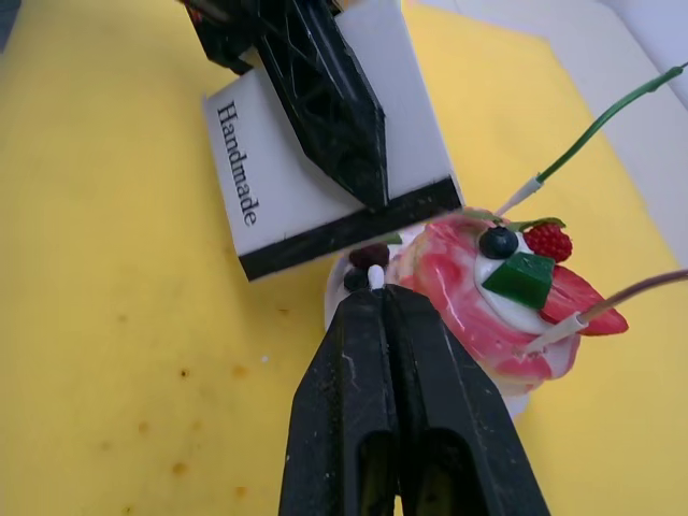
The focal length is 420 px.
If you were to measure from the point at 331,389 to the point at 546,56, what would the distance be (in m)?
0.558

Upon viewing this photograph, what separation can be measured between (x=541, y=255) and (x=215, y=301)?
138 mm

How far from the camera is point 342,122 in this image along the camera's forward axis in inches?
4.99

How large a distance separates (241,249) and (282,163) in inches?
1.31

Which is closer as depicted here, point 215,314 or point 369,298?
point 369,298

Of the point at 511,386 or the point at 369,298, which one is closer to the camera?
the point at 369,298

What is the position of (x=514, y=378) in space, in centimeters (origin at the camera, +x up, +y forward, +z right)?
(-4.4, 15.5, 6.2)

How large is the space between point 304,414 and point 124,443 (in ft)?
0.416

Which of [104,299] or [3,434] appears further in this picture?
[104,299]

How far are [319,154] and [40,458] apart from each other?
140 millimetres

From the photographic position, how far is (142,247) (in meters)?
0.191

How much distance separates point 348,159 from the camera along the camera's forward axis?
0.128 meters

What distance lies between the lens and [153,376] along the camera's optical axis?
0.552ft

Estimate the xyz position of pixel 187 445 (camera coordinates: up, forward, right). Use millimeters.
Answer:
(-71, 162, -61)

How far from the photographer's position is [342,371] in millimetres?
65

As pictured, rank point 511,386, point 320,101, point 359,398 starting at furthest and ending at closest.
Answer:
1. point 511,386
2. point 320,101
3. point 359,398

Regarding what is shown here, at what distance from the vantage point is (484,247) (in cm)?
15.7

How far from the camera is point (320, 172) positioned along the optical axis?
0.457ft

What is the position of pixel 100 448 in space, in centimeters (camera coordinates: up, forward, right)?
(-6.8, 15.0, -8.9)

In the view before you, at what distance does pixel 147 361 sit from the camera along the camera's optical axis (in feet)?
0.558

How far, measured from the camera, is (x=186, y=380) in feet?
0.565

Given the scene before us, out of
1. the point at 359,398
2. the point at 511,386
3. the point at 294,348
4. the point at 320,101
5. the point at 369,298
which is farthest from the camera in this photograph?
the point at 294,348

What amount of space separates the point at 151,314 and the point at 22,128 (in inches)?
4.51
